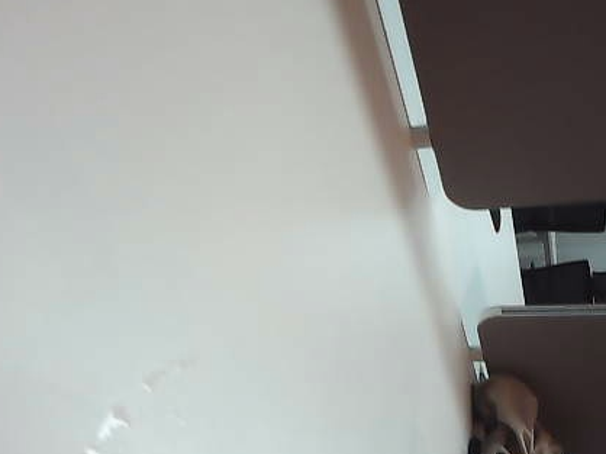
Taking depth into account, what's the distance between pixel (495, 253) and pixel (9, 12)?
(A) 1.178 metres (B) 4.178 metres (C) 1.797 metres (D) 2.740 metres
(A)
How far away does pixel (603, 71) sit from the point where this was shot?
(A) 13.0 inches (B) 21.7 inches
(B)
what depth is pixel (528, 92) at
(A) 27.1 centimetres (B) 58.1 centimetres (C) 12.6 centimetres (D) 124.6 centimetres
(B)
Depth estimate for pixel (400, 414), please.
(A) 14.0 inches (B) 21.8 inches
(B)
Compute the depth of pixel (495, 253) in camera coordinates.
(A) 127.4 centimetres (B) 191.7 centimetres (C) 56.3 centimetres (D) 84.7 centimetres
(A)
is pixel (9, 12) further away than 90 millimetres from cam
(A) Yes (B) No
(A)
